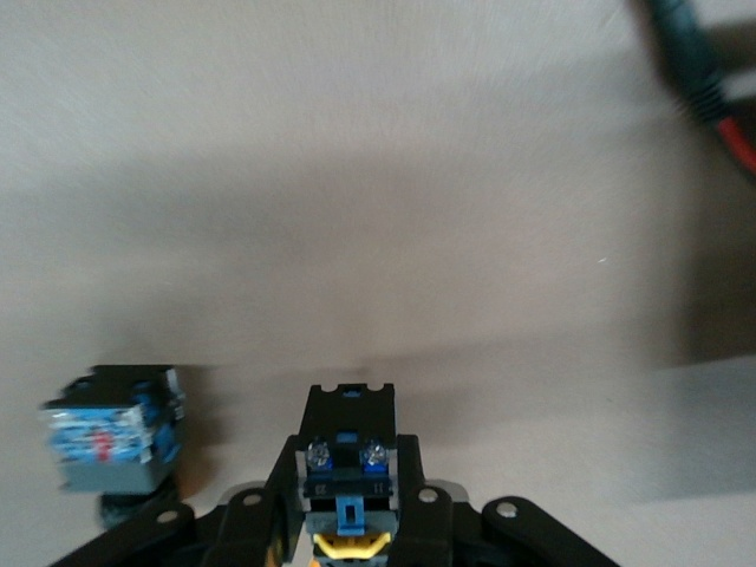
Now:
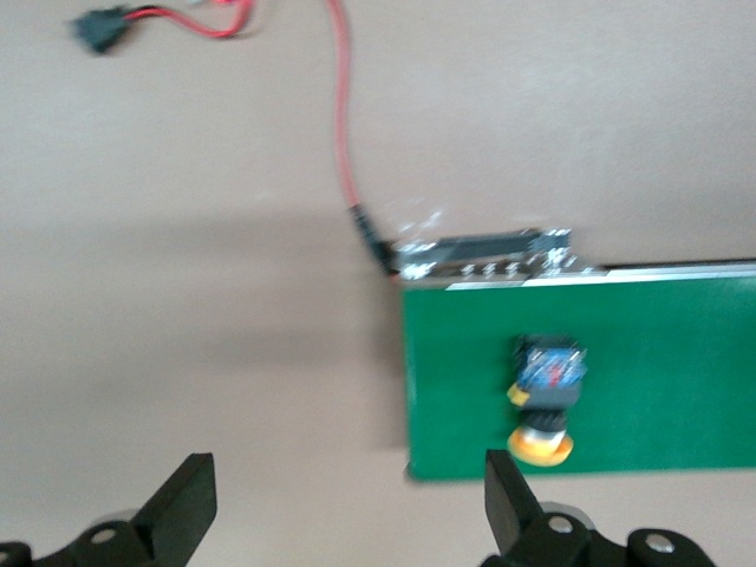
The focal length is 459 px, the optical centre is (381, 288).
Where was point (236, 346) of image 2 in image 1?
[341, 342]
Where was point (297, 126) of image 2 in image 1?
out of view
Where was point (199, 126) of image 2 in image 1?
out of view
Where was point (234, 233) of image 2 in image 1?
[309, 65]
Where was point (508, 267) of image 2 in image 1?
out of view
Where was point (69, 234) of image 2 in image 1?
out of view
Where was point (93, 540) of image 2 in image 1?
on the gripper
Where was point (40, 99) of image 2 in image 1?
out of view
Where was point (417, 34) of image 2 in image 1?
out of view
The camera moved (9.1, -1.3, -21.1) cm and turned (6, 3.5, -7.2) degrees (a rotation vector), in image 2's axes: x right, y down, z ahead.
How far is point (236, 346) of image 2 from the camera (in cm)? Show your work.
In image 1: (341, 342)
Lens distortion: small
Corrected for the turn = (341, 342) rotated by (-6, -3.5, 7.2) degrees = (302, 385)
Disparity in x = 302 − 236 = 66 px
Pixels from centre = 302 − 381 = -79 px
Depth = (focal length × move right − pixels from centre × move ahead) / disparity = (459 × 9.1 − (-79) × (-21.1)) / 66 = (4176.9 − 1666.9) / 66 = 2510 / 66 = 38.0 cm
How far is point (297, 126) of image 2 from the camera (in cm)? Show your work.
In image 1: out of view, so can't triangulate
Estimated depth ≈ 33.1 cm
